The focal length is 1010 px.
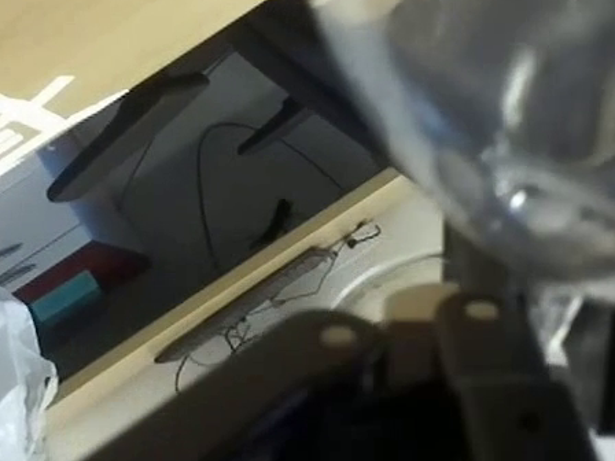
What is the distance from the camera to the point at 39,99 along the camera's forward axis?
1.430 ft

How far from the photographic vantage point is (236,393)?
0.364 ft

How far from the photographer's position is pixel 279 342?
0.121 meters

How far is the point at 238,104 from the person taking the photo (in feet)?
5.391

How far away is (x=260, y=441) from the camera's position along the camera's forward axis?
10.4 centimetres

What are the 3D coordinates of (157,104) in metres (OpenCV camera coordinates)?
(-0.161, -0.136, 1.083)

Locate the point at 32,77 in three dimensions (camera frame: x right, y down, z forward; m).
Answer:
(-0.112, -0.063, 0.412)

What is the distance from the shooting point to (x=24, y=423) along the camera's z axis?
667 mm

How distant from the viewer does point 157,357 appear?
1.652 meters

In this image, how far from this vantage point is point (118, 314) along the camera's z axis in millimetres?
1813

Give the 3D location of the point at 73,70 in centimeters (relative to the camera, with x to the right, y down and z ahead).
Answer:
(-10.0, -6.9, 43.3)

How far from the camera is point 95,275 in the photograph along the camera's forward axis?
174.0 cm
